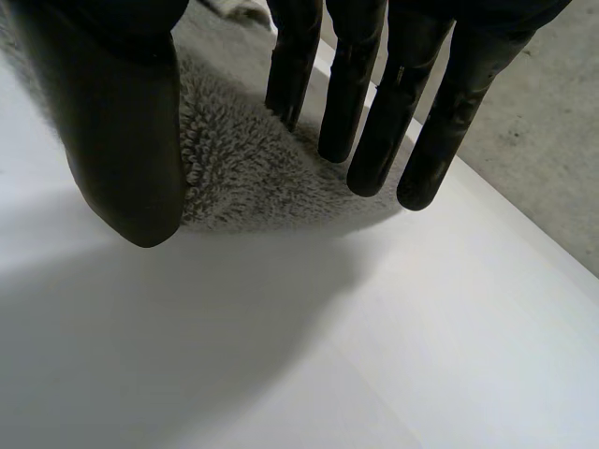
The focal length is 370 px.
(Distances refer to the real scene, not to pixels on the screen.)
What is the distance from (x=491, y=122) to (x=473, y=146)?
4.4cm

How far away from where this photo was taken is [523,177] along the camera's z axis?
55.6 centimetres

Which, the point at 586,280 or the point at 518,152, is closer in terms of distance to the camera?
the point at 586,280

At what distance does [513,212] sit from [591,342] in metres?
0.260

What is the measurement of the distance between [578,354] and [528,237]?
0.219 meters

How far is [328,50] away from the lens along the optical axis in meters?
0.630

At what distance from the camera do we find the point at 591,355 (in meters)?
0.265

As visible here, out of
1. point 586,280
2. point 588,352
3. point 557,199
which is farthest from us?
point 557,199

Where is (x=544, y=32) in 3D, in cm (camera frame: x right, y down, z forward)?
(34.6, -26.4, 50.9)

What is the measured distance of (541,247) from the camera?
0.437 metres

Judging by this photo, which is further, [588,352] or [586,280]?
[586,280]

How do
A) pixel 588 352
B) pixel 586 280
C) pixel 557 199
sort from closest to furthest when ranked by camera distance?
pixel 588 352 → pixel 586 280 → pixel 557 199

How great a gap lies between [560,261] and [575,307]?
0.126 metres

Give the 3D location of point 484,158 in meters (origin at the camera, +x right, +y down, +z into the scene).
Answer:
(0.298, -0.100, 0.580)

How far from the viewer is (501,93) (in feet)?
1.806

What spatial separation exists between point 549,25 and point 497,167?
20.2 centimetres

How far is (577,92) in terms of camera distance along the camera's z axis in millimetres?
502

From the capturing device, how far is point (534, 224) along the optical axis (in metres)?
0.561

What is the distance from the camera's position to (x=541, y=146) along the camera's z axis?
0.536m

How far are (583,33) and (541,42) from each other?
4.6 centimetres

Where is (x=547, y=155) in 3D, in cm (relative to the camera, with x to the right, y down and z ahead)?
(36.7, -9.6, 53.4)

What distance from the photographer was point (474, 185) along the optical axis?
0.495m
